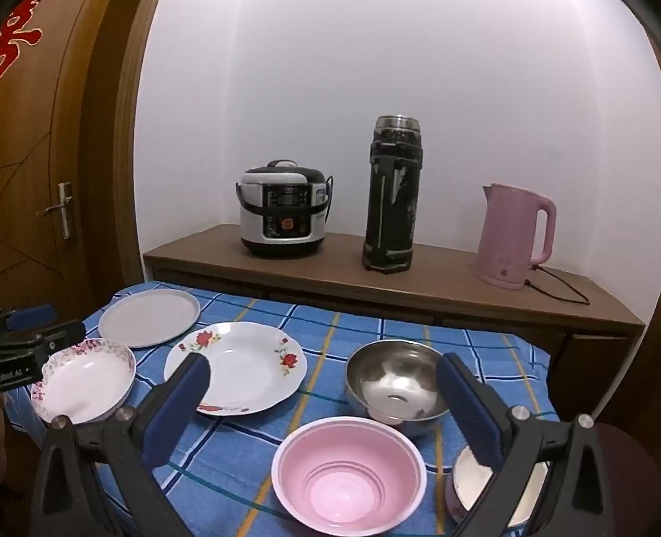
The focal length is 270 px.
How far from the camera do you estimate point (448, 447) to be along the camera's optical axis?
208 millimetres

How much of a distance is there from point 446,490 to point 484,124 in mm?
889

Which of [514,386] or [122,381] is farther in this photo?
[514,386]

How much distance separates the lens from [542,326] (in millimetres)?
418

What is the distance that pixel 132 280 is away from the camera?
555mm

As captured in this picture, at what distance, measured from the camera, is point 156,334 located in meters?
0.35

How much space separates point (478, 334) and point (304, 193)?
1.452 feet

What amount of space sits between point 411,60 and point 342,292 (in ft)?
2.47

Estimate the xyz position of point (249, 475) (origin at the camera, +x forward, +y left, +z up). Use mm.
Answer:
(178, 69, -180)

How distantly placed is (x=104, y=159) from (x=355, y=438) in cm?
72.7

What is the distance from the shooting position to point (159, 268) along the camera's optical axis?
587 mm

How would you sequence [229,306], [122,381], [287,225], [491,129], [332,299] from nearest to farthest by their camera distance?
[122,381] < [229,306] < [332,299] < [287,225] < [491,129]

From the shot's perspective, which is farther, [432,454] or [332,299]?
[332,299]

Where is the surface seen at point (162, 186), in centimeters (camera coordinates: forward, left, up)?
(61.3, 45.5, 22.9)

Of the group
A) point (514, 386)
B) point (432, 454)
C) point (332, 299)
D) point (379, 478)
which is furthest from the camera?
point (332, 299)

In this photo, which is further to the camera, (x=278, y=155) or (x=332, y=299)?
(x=278, y=155)

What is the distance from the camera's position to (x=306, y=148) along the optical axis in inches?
31.78

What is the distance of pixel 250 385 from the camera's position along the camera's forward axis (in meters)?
0.29

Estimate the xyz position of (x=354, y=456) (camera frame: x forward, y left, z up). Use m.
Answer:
(0.193, -0.023, -0.161)

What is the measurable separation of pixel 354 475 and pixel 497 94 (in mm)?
990

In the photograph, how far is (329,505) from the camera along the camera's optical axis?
0.512ft

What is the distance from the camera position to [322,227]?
24.90 inches

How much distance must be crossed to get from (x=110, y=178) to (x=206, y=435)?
0.59 metres
